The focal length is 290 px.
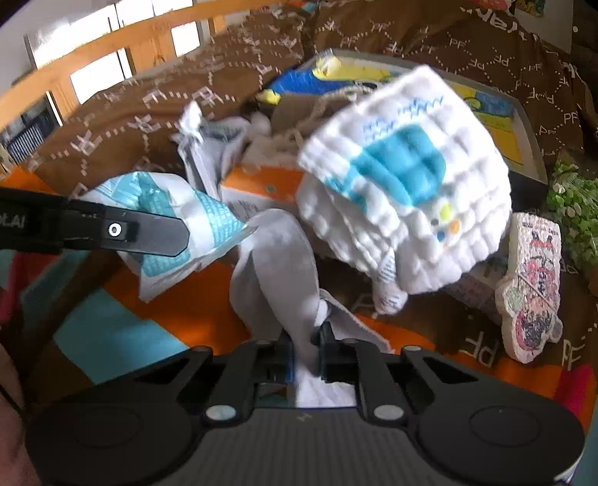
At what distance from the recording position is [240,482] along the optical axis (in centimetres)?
3.4

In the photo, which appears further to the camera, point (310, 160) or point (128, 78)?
point (128, 78)

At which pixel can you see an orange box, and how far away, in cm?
(259, 185), 20.6 cm

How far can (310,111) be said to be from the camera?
26.5 centimetres

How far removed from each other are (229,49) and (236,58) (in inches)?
2.65

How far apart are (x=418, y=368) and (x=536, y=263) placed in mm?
145

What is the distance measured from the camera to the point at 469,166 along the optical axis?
0.460ft

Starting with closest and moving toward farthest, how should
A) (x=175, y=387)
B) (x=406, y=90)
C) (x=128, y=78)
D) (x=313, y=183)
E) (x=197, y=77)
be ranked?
1. (x=175, y=387)
2. (x=406, y=90)
3. (x=313, y=183)
4. (x=197, y=77)
5. (x=128, y=78)

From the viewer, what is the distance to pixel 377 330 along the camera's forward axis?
0.603ft

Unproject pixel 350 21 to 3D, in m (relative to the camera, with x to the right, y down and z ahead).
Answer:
(0.107, -0.485, 0.475)

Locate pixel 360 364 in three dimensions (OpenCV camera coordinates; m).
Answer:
(0.018, 0.034, 0.075)

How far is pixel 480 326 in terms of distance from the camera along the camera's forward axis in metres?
0.179

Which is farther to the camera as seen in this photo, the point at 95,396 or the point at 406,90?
the point at 406,90

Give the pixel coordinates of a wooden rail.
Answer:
[108,49]

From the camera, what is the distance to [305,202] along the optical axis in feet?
0.586

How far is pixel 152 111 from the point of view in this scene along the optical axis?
0.931 ft

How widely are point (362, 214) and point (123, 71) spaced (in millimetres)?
633

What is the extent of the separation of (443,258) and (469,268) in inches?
0.92

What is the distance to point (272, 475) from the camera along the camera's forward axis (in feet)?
0.118
